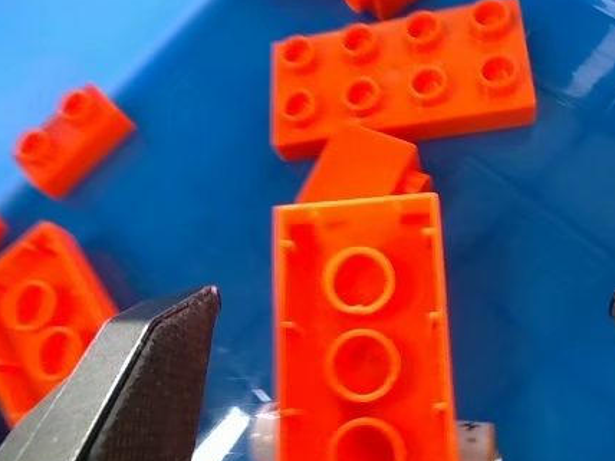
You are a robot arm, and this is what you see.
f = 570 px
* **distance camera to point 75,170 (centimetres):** 17
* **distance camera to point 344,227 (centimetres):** 11
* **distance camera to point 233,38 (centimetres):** 18
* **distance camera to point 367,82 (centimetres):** 14
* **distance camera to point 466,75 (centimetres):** 14
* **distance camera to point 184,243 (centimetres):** 15
